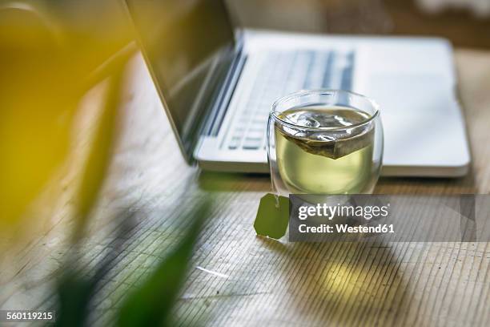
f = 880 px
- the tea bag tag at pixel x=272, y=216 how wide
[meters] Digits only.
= 0.024
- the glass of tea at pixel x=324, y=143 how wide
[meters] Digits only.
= 0.083
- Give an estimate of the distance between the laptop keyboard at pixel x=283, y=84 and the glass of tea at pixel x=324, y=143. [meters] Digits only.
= 0.263
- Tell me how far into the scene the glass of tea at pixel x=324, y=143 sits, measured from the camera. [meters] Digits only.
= 0.614
